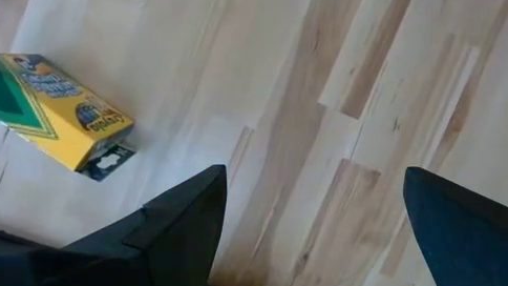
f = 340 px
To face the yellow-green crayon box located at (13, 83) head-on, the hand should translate 20 centimeters left and 0 centimeters up.
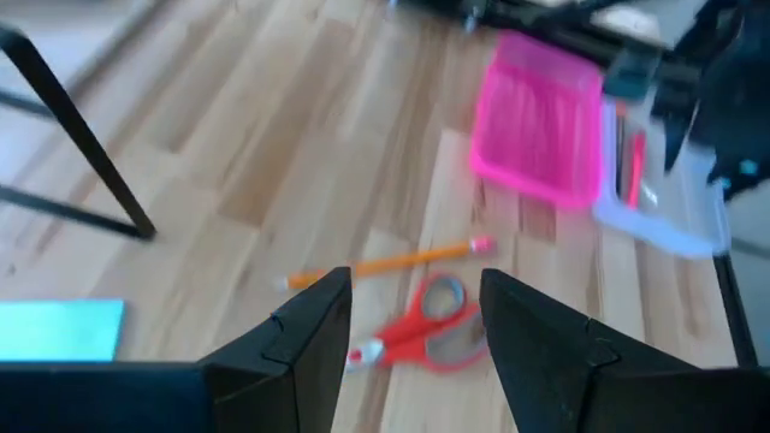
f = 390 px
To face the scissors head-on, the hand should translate 3 centimeters right and 14 centimeters down.
